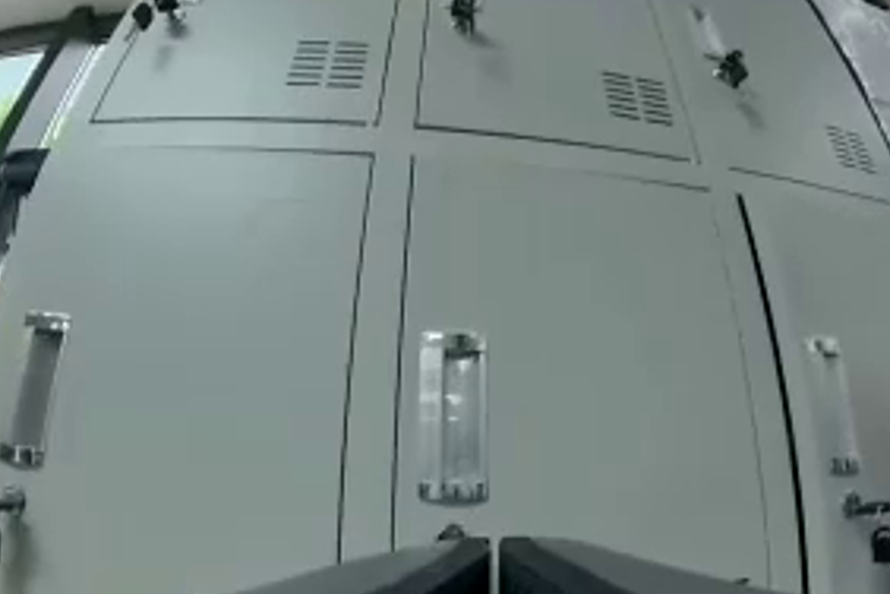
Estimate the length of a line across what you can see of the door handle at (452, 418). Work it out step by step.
Actual size ≈ 10.6 cm
Edge pixels: (452, 333), (452, 503)
Apparent size = 503 − 333 = 170 px
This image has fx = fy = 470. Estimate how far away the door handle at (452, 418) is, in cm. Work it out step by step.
Depth = focal length × actual size ÷ apparent size = 470 × 10.6 ÷ 170 = 29.3 cm
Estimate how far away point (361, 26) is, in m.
0.397
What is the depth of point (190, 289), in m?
0.286
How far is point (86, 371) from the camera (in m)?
0.253
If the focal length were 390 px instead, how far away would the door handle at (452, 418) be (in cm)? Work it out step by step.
Depth = focal length × actual size ÷ apparent size = 390 × 10.6 ÷ 170 = 24.3 cm
